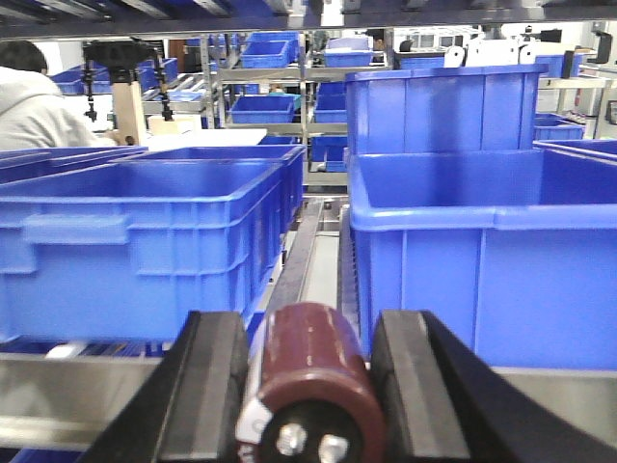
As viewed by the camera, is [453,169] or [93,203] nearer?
[93,203]

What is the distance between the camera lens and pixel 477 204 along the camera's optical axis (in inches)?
32.24

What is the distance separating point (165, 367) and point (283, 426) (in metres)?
0.026

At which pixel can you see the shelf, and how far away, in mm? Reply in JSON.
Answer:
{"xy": [87, 387], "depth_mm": 448}

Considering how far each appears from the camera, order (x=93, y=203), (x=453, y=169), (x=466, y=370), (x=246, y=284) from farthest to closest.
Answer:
(x=453, y=169)
(x=246, y=284)
(x=93, y=203)
(x=466, y=370)

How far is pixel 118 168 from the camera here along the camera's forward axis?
878 mm

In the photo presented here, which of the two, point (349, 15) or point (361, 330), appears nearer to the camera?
point (361, 330)

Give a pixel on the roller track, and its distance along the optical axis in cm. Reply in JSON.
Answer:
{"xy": [308, 241], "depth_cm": 89.7}

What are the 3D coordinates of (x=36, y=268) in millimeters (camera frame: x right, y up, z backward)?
(-283, -54, -503)

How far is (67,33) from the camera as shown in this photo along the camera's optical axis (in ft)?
3.824

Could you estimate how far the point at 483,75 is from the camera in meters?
0.798

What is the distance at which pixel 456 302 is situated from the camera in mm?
426

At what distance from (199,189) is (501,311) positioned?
1.974 ft

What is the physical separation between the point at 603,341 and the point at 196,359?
447 mm

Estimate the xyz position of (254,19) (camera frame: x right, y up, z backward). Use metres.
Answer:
(-0.129, 0.477, -1.157)

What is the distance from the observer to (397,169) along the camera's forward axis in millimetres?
821

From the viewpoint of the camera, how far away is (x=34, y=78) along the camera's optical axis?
1.762m

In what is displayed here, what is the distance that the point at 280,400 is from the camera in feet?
0.281

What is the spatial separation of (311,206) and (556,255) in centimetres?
86.3

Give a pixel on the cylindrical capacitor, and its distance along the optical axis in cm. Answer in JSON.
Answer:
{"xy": [314, 371], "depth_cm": 8.9}
